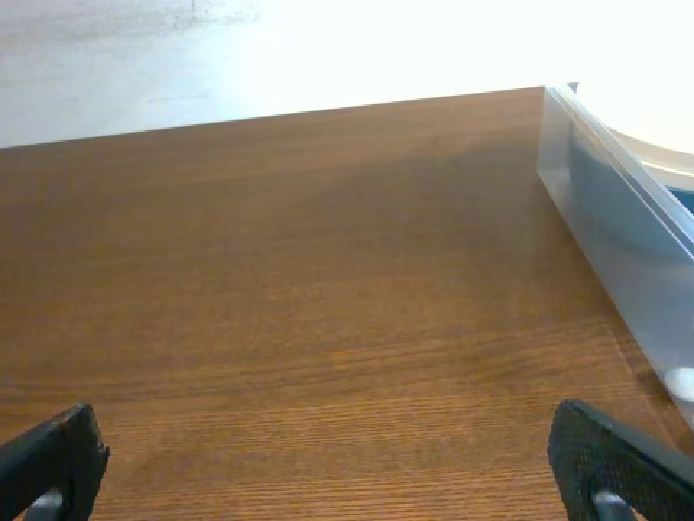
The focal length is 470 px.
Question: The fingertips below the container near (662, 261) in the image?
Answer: Yes.

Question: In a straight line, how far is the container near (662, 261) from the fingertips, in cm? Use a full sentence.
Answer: From the end effector fingertips to the container near (662, 261) it is 22.4 centimeters.

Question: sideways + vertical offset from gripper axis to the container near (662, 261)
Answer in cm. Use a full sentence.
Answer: Aligning the claw with the container near (662, 261) in the gripper frame takes 17.0 centimeters right and 3.2 centimeters down.

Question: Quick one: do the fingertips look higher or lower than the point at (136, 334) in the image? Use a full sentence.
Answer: In the image, the fingertips appear lower than the point at (136, 334).

